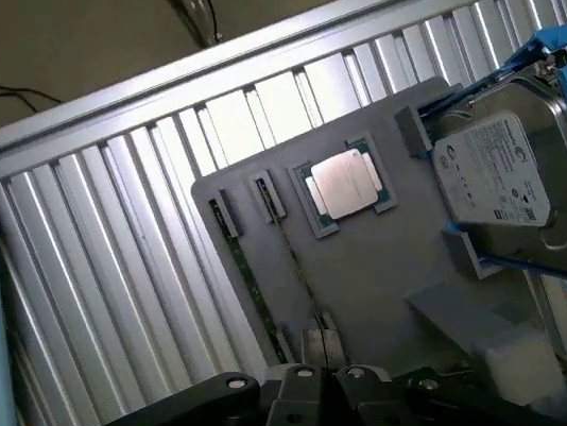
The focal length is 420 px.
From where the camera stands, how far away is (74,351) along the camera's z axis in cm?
32.7

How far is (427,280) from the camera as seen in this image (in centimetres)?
31.3

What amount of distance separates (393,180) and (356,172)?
0.033 metres

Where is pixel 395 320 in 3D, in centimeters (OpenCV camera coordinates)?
(8.5, 8.2, 31.4)

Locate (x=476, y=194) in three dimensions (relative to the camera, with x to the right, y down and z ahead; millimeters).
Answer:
(119, -11, 256)

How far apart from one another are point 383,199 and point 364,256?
46mm

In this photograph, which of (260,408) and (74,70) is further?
(74,70)

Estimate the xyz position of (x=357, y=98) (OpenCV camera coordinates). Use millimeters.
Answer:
(56, -86, 316)

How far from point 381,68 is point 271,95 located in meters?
0.086

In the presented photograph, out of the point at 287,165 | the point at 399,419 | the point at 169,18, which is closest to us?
the point at 399,419

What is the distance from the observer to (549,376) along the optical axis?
0.577 ft

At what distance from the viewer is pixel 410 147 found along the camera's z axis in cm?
30.2

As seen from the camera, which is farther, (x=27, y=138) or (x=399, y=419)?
(x=27, y=138)

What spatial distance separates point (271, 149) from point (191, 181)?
65mm

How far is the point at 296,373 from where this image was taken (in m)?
0.113

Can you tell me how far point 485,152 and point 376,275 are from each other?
12.5 cm

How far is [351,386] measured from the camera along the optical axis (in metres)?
0.104

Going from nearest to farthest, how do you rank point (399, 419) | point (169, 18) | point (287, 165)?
point (399, 419), point (287, 165), point (169, 18)

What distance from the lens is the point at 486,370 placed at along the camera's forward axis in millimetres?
183

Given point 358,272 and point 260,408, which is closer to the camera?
point 260,408

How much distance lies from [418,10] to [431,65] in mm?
43

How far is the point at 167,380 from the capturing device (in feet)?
1.067

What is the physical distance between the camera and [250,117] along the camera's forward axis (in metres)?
0.318
